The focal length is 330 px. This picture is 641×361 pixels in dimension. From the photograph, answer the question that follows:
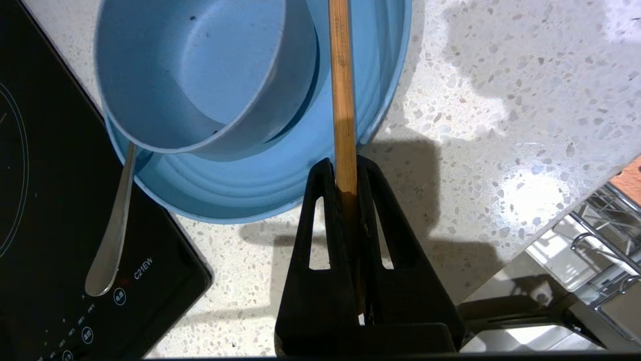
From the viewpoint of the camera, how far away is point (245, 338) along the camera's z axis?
205mm

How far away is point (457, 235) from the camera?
0.162 m

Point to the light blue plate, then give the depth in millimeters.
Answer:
[250, 196], 193 millimeters

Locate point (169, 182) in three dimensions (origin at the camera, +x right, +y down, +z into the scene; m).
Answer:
(-0.096, -0.001, 0.209)

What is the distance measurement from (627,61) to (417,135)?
9.0 cm

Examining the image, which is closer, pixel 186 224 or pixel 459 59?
pixel 459 59

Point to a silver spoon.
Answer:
(112, 235)

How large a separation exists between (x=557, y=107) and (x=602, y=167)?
3.2 centimetres

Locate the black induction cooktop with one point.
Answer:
[45, 226]

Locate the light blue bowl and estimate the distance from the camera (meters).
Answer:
[201, 75], 0.217 meters

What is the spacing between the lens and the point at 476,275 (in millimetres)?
159

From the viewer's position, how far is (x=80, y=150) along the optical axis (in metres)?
0.271

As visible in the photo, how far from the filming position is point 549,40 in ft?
0.485

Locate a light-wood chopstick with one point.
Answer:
[342, 91]

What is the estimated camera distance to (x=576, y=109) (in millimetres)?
143

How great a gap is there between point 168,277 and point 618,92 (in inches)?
10.64

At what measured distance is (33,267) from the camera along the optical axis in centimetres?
28.7

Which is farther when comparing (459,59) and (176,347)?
(176,347)

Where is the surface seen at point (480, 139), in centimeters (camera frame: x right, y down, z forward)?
(7.9, -2.2, 15.9)

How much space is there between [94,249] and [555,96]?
1.051ft

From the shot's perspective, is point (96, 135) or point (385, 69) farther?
point (96, 135)

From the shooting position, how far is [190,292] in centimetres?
21.9
